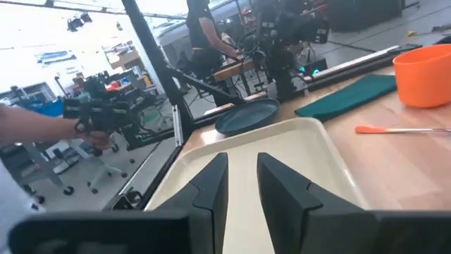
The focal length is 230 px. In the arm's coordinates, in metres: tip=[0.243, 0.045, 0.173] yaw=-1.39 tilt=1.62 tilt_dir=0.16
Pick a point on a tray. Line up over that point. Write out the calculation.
Tray: pixel (294, 140)
Going straight down, the gripper lands: below the image
Gap right in the image: about 0.079 m
Gap up in the image: about 0.356 m
Image right, in the arm's axes = (cos(yaw), sin(yaw)) = (cos(-1.39), sin(-1.39)) = (0.180, -0.984)
Image up, in the arm's axes = (-sin(yaw), cos(yaw)) = (0.984, 0.180)
Move = gap right * image right + gap up * image up = 0.079 * (0.180, -0.984) + 0.356 * (0.984, 0.180) = (0.365, -0.014) m
New position = tip + move = (0.243, 0.045) + (0.365, -0.014) = (0.608, 0.031) m
Length of the move = sqrt(0.365^2 + (-0.014)^2) = 0.365 m
Lined up before the move (within 0.02 m)? 0.365 >= 0.02, so no
